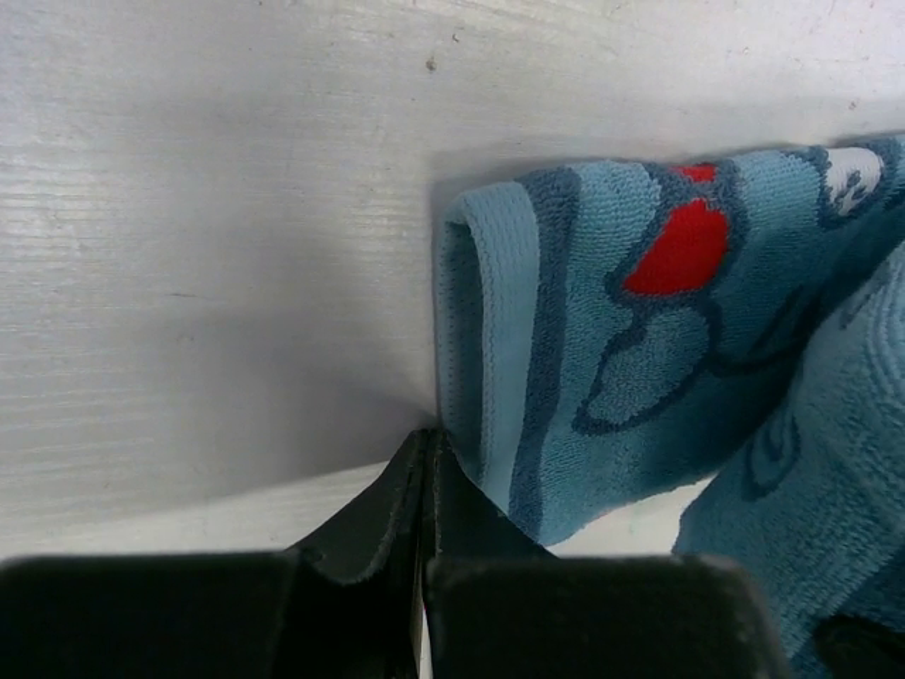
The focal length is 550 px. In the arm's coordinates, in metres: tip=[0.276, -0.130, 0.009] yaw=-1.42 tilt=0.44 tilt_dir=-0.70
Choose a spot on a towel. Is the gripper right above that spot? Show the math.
Towel: pixel (629, 307)
Where the gripper would land: (429, 431)
Error right in the picture ≈ 0.048 m
Error up in the picture ≈ 0.036 m
Picture right, in the arm's axes = (cos(yaw), sin(yaw)) = (cos(-1.42), sin(-1.42)) = (0.150, -0.989)
Picture up, in the arm's axes = (-sin(yaw), cos(yaw)) = (0.989, 0.150)
Move = error right × picture right + error up × picture up = 0.048 × (0.150, -0.989) + 0.036 × (0.989, 0.150) = (0.043, -0.042) m
Target = tip + move = (0.276, -0.130) + (0.043, -0.042) = (0.319, -0.172) m
Length of the move = √(0.043² + (-0.042)²) = 0.060 m
Lined up (within 0.02 m)? 0.060 ≥ 0.02, so no
